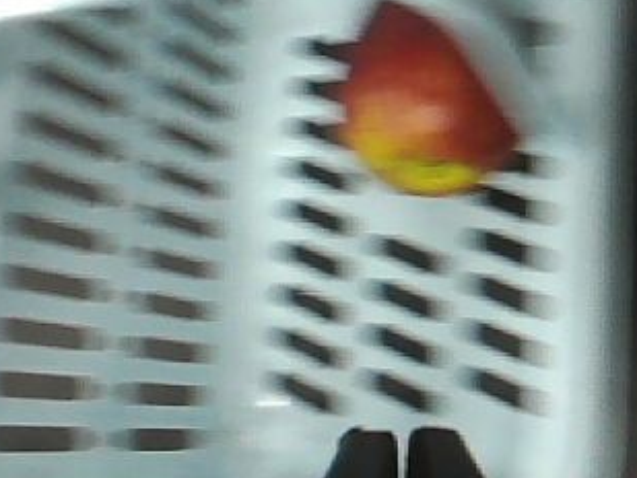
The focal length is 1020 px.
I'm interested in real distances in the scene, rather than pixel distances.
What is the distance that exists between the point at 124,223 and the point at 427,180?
107mm

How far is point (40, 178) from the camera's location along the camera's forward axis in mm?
342

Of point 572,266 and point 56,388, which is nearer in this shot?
point 572,266

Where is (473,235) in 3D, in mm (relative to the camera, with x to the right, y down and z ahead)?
(60, -1, 392)

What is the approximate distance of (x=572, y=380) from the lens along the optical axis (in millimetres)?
228

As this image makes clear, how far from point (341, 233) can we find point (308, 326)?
4.0 cm

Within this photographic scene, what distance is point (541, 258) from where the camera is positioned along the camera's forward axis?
37.6 cm

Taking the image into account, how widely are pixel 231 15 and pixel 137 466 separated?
18.4 cm

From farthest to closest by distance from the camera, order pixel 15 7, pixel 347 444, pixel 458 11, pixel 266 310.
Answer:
pixel 266 310, pixel 15 7, pixel 458 11, pixel 347 444

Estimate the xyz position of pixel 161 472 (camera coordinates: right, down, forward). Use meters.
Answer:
(-0.054, 0.082, 0.364)

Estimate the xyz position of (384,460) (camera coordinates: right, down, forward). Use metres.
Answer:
(0.007, 0.023, 0.106)

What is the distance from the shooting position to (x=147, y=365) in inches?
14.55

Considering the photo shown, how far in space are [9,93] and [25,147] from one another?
0.017 metres

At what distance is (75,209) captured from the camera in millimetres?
346

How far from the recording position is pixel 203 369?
395 millimetres

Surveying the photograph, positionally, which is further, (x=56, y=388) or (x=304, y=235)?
(x=304, y=235)

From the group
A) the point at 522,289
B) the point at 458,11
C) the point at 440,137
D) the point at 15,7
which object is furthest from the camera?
the point at 522,289

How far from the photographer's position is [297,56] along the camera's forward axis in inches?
17.08

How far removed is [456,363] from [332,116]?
0.115m

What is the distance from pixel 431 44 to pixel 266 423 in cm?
16.4

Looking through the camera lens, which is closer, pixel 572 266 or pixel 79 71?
pixel 572 266

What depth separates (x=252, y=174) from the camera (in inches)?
16.75

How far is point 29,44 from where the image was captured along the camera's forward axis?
33.1cm
